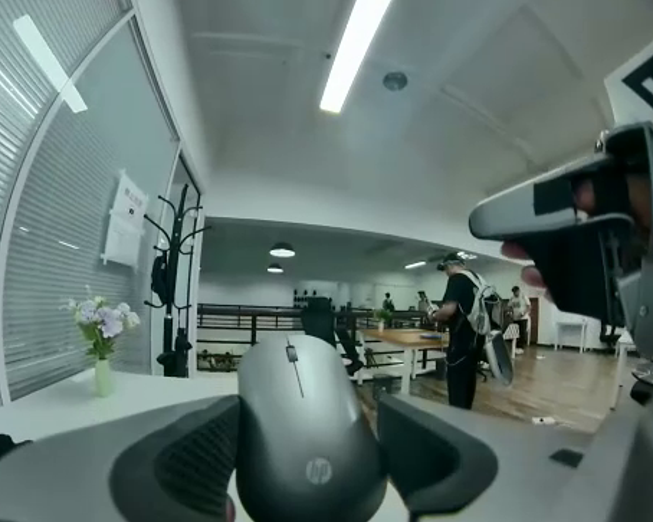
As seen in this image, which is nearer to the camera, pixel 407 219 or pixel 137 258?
pixel 137 258

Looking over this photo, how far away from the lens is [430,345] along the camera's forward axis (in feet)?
5.90

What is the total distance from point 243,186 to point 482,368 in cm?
437.0

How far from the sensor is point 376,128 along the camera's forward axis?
292.2 cm

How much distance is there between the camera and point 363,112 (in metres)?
2.67

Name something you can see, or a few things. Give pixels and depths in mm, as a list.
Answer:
- grey mouse (308, 437): 62 mm

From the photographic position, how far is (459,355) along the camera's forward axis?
5.116 feet

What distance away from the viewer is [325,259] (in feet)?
18.09

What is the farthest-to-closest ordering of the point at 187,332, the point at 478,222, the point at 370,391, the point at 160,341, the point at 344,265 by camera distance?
1. the point at 344,265
2. the point at 370,391
3. the point at 187,332
4. the point at 160,341
5. the point at 478,222

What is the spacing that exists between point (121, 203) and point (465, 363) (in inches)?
101.38

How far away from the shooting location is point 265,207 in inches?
105.56

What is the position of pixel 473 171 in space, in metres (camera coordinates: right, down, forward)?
(2.713, -1.700, 3.576)

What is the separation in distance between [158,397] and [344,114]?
11.014 ft

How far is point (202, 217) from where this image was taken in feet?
7.64

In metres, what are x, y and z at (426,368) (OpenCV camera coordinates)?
(1.581, 1.618, 2.953)

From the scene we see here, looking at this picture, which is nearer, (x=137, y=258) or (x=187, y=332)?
(x=137, y=258)

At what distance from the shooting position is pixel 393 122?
281.1 centimetres

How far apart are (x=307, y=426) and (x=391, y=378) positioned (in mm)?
2600
